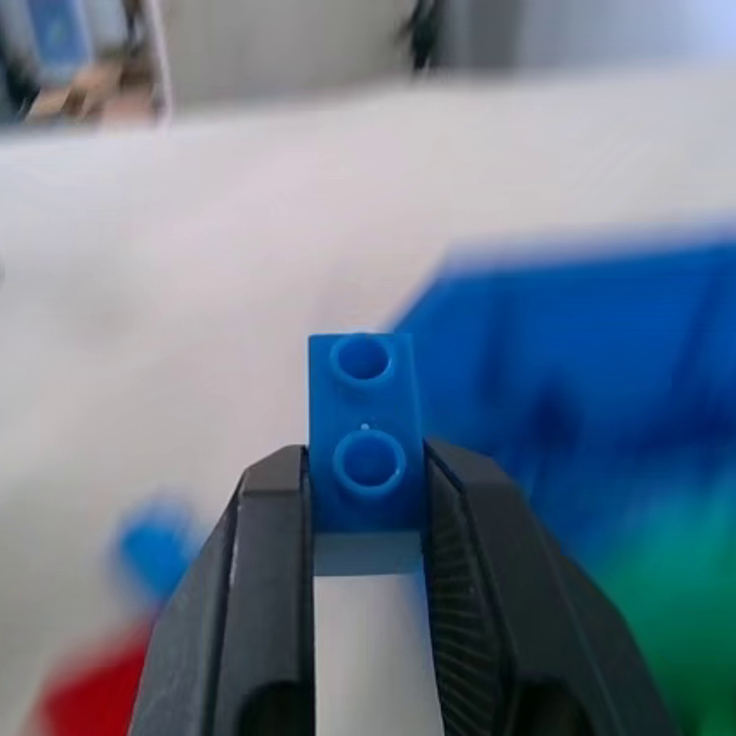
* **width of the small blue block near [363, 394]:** 0.016 m
